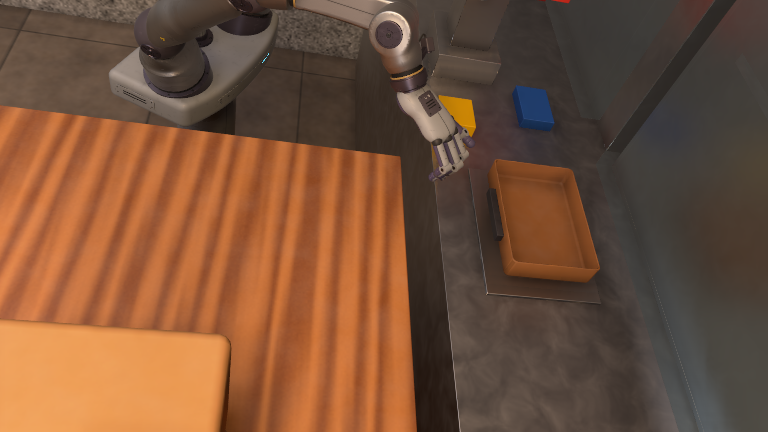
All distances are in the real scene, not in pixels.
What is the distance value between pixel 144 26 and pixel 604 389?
1182mm

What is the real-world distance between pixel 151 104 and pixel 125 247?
2.183 feet

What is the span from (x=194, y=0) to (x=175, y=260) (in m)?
0.523

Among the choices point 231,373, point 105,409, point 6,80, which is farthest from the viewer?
point 6,80

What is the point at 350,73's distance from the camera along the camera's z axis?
2966 mm

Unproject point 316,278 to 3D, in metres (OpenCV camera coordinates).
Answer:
(-0.110, 0.102, 1.026)

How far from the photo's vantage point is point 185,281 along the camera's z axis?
973 millimetres

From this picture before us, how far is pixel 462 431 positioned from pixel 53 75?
7.614ft

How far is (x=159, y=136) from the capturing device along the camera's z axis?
1.134 meters

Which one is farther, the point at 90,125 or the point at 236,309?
the point at 90,125

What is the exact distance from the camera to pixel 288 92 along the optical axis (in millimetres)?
2797

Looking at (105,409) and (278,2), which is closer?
(105,409)

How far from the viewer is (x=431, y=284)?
128.6 centimetres

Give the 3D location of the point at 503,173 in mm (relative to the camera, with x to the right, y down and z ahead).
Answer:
(258, -92, 1358)

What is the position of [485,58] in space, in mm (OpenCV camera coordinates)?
(249, -386, 1540)

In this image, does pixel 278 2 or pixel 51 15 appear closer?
pixel 278 2

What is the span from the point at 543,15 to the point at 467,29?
18.07 inches

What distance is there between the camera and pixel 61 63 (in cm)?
261.0

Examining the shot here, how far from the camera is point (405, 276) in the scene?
1066mm

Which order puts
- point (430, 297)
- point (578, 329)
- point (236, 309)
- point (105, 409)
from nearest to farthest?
point (105, 409) → point (236, 309) → point (578, 329) → point (430, 297)

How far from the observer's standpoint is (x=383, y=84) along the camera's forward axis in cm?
214.0

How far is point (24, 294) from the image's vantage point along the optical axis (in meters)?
0.906

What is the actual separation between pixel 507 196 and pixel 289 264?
52.6cm
